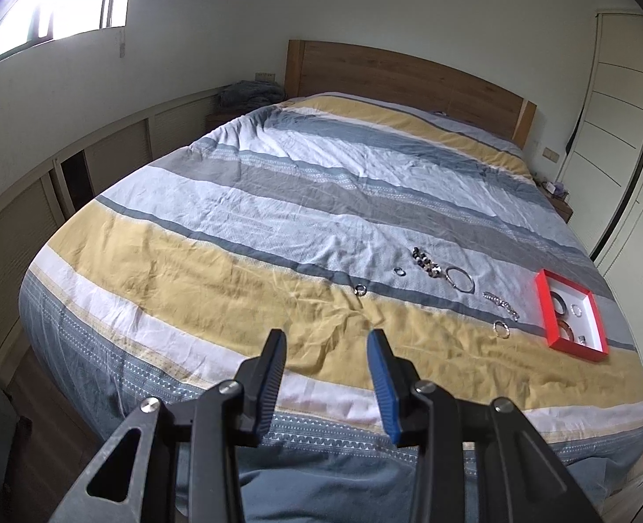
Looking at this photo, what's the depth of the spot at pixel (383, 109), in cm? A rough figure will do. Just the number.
137
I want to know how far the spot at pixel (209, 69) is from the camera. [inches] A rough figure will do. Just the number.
55
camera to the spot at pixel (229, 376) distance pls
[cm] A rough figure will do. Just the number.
30
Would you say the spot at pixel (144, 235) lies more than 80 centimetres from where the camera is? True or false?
False.
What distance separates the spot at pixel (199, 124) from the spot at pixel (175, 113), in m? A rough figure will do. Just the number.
0.28
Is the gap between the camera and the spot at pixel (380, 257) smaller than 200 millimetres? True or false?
False.
